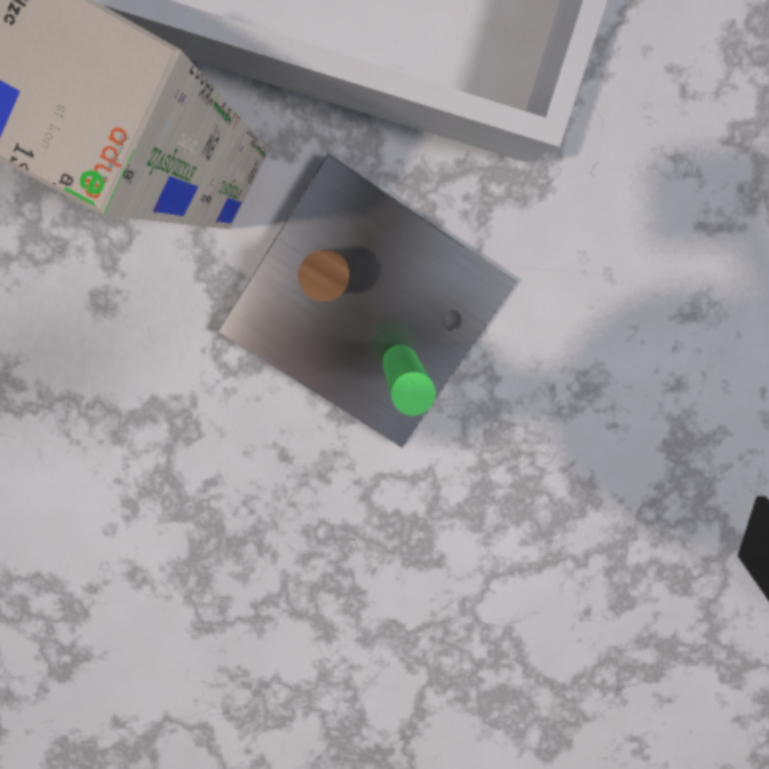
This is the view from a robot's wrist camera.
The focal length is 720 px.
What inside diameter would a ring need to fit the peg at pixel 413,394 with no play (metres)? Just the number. 0.013
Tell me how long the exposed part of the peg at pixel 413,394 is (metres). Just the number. 0.057
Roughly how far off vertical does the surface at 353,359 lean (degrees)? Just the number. 90
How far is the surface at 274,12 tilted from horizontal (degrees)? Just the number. 0
